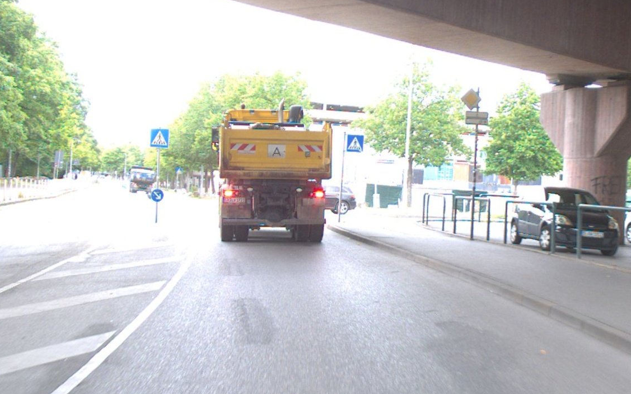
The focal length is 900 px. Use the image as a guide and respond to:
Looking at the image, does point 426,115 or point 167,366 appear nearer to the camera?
point 167,366

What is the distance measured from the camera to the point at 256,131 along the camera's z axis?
83.7ft

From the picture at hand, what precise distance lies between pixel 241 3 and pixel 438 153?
41.7 metres

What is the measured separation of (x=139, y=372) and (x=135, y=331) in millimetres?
1973

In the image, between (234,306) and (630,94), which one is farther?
(630,94)

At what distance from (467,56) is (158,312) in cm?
1857

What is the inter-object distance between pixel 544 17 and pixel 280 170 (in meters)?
8.60

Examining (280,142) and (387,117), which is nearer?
(280,142)

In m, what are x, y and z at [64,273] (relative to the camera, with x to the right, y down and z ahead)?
(-3.84, 1.13, 14.32)

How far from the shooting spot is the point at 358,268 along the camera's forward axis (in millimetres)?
15671

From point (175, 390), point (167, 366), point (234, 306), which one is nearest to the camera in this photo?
point (175, 390)

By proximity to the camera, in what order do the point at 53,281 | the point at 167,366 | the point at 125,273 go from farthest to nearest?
the point at 125,273, the point at 53,281, the point at 167,366

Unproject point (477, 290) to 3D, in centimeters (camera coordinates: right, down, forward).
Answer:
(228, 126, 1267)

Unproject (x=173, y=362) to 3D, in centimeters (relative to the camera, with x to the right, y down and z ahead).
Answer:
(-118, 132, 778)

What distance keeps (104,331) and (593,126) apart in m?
20.7

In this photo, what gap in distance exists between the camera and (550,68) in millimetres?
27113

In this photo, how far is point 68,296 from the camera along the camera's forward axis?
11849 millimetres

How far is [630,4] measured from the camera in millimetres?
25608

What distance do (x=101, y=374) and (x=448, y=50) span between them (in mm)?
20377

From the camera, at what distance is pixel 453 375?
7.12m

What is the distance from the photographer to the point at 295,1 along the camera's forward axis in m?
21.4

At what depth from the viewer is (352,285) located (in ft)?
43.5

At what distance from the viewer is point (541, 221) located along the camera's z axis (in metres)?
20.5
